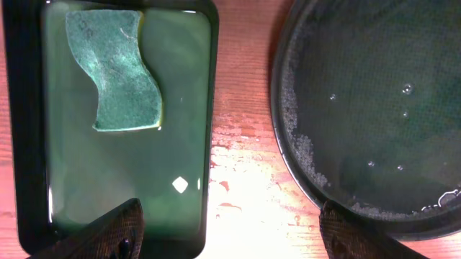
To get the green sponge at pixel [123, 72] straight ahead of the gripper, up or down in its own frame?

up

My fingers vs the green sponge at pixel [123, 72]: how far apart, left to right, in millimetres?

105 left

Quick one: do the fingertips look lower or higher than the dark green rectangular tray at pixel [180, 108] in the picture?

lower

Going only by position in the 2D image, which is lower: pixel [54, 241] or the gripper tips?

pixel [54, 241]

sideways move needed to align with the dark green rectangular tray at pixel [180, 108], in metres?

0.057 left

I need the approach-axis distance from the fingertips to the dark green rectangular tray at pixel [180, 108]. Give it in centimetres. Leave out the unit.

17.0

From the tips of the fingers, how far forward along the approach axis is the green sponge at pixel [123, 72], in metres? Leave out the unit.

0.156

